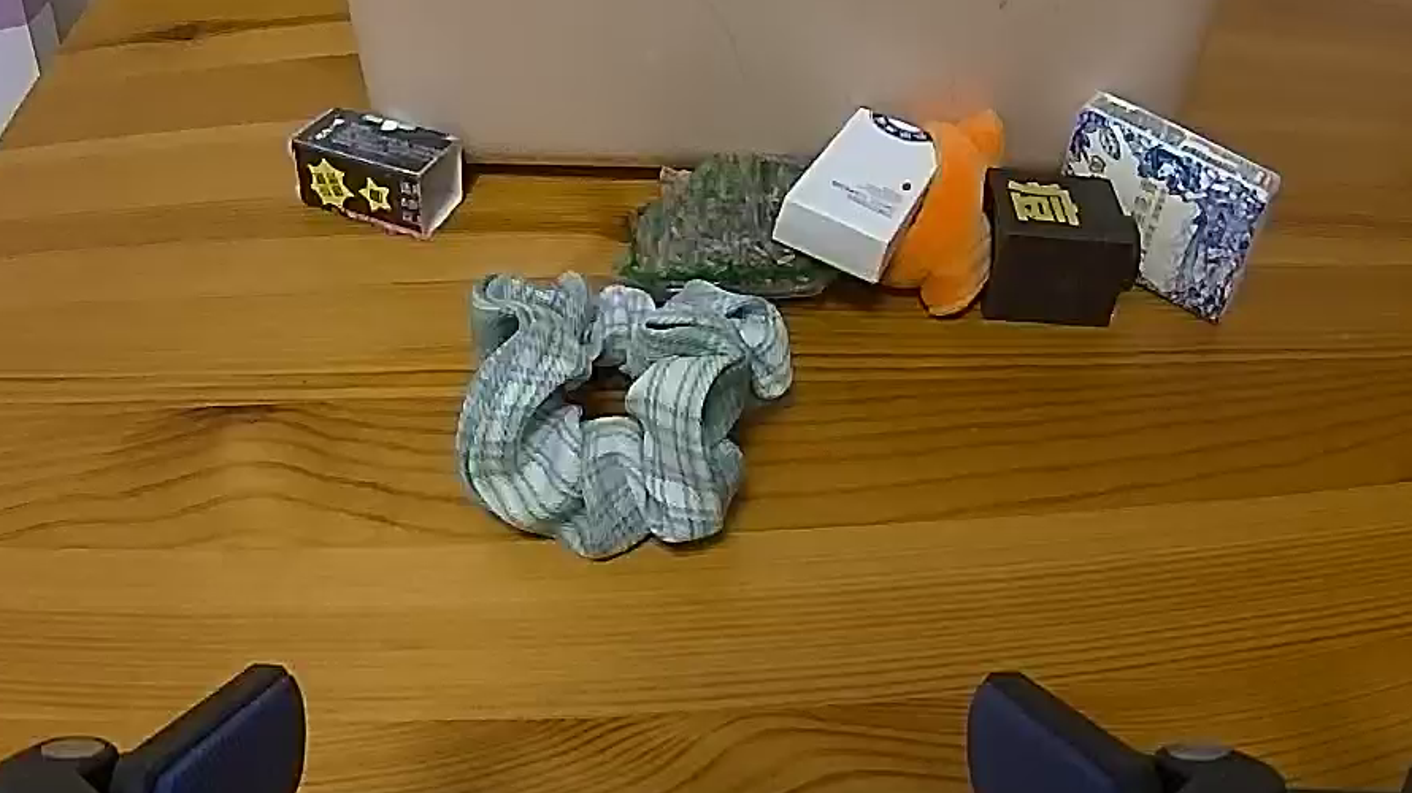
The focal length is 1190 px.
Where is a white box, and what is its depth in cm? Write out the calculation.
Location: (862, 192)
Edge pixels: (809, 164), (913, 218)
Size in pixels = √((913 − 809)² + (218 − 164)²) = 117 px
Actual size ≈ 3.1 cm
Depth = focal length × actual size / size in pixels = 1190 × 3.1 / 117 = 31.5 cm
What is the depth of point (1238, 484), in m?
0.28
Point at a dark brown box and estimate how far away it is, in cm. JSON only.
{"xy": [1057, 248], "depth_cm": 30.4}
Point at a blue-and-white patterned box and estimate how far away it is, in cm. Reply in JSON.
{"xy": [1177, 200], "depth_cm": 31.1}
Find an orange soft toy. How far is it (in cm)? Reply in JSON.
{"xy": [957, 230], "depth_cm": 31.1}
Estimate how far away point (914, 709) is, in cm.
23.6
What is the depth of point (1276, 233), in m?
0.35
